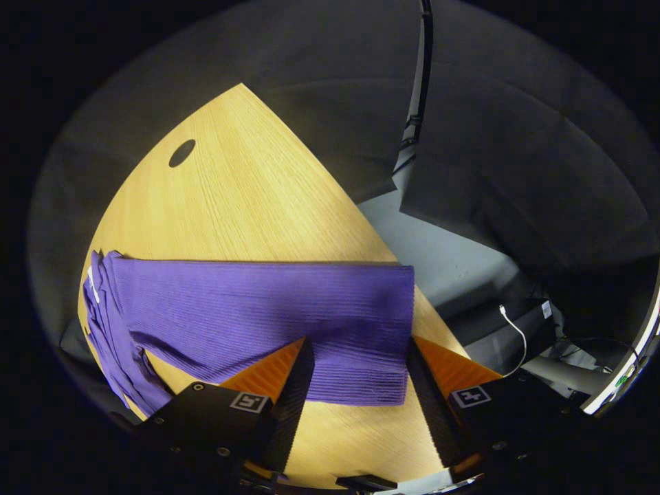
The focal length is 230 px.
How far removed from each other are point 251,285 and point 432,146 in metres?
0.718

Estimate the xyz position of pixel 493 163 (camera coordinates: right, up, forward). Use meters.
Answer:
(0.431, 0.263, 0.434)

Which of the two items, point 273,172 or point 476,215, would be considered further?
point 476,215

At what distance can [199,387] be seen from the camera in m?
0.065

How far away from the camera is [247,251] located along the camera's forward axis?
177mm

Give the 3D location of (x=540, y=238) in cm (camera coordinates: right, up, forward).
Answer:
(63.0, 4.0, 44.2)

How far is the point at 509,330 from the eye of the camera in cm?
36.5

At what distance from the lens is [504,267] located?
0.719 meters

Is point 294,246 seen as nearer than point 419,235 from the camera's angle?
Yes

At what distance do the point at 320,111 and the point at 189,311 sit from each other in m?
0.524

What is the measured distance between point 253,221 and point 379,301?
12.6 cm

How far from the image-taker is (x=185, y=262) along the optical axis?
0.190 m

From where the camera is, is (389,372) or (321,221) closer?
(389,372)

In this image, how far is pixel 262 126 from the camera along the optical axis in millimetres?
212

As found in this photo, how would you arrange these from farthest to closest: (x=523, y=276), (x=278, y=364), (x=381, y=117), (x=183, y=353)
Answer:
1. (x=523, y=276)
2. (x=381, y=117)
3. (x=183, y=353)
4. (x=278, y=364)

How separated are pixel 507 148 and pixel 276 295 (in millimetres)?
584

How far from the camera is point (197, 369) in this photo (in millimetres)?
159

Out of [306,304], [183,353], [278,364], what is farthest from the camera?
[183,353]

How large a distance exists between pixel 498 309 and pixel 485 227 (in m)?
0.414

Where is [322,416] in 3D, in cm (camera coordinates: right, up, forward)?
(-1.1, -15.7, 13.1)

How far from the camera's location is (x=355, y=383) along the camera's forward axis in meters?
0.130

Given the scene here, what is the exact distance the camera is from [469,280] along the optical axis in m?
0.760

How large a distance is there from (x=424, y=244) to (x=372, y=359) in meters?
0.822
